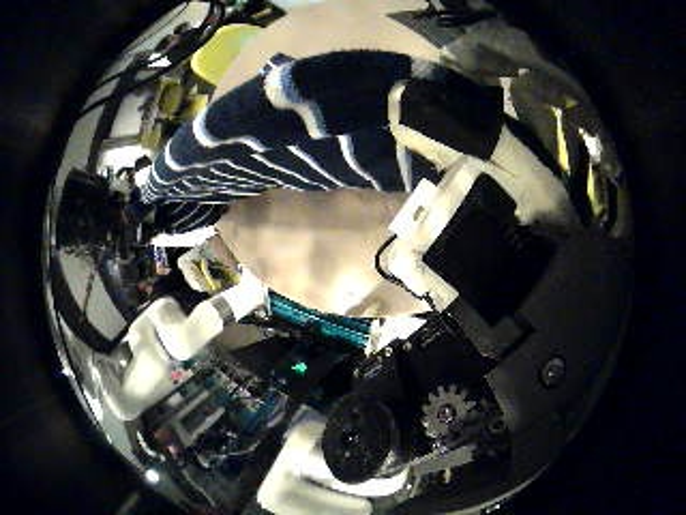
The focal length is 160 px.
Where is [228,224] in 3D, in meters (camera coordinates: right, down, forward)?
(-0.298, -0.080, 0.386)

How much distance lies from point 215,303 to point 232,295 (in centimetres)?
5.7

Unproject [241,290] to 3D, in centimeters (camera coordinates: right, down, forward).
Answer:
(-28.6, 11.1, 43.0)

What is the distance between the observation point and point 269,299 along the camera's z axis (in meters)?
0.48

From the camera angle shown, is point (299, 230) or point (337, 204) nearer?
point (337, 204)

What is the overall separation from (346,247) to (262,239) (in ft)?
0.66

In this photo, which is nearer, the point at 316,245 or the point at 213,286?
the point at 316,245

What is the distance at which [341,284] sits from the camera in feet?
0.96

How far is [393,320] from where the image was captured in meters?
0.33

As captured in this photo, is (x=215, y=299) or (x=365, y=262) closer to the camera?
(x=365, y=262)

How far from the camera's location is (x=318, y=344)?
0.42 metres

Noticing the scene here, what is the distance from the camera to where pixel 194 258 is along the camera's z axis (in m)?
1.20

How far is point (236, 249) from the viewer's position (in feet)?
1.30

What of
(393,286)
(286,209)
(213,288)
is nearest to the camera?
(393,286)

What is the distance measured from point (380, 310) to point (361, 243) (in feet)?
0.41

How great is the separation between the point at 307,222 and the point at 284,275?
13.9 cm

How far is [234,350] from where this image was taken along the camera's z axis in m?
0.37

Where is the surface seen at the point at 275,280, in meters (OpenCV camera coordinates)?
(-0.146, 0.063, 0.364)

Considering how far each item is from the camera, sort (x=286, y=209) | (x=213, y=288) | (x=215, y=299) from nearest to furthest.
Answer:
(x=286, y=209), (x=215, y=299), (x=213, y=288)

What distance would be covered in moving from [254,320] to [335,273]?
0.39 metres

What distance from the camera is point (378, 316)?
28.2 centimetres

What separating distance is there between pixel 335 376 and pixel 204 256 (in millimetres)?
1588

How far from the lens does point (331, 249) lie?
11.15 inches
